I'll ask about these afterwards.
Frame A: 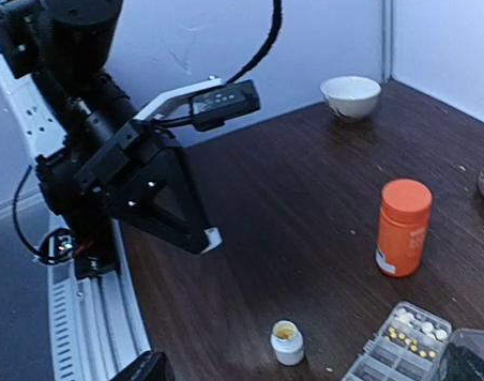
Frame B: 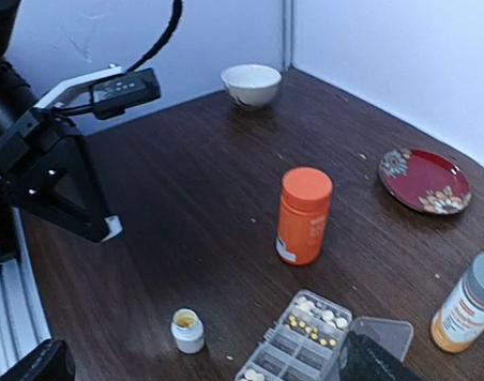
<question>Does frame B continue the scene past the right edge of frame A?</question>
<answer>yes</answer>
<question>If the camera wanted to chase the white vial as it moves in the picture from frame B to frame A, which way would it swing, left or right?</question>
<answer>right</answer>
